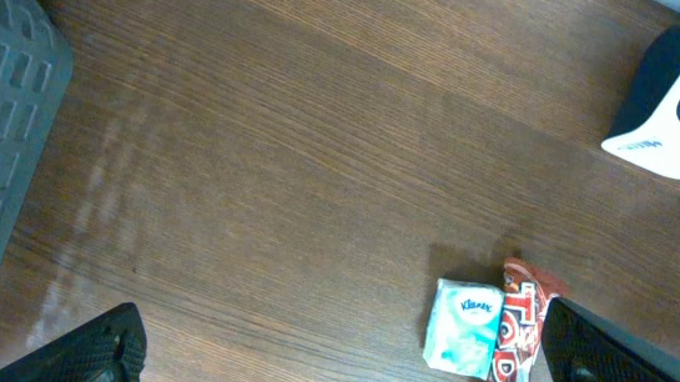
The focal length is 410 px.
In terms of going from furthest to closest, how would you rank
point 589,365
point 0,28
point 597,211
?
point 597,211 → point 0,28 → point 589,365

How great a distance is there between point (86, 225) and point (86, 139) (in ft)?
0.236

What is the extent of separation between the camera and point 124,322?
9.1 centimetres

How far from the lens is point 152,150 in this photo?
13.41 inches

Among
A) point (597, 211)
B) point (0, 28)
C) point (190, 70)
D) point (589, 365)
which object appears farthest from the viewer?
point (597, 211)

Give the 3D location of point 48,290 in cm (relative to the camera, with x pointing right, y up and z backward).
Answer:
(-24.5, -8.3, -34.3)

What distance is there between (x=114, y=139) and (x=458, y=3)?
0.316m

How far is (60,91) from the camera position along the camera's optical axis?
1.058 feet

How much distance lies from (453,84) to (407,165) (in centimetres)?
8.2

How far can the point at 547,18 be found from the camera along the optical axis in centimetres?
35.1

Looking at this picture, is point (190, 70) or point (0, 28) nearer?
point (0, 28)

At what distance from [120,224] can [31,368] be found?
0.306 meters

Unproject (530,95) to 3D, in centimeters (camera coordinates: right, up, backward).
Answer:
(17.0, 8.5, -35.5)

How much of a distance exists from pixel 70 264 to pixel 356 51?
300mm

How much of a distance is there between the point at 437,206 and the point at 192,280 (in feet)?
0.724

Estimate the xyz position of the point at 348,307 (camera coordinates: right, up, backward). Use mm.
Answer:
(8, -102, -359)

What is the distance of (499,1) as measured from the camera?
0.347m

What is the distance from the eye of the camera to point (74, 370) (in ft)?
0.246

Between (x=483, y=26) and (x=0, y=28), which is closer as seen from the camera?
(x=0, y=28)

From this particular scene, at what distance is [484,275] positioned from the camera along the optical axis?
1.192 ft

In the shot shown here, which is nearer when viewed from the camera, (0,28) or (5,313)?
(0,28)

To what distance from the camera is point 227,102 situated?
342 mm

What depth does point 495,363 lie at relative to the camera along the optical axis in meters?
0.336
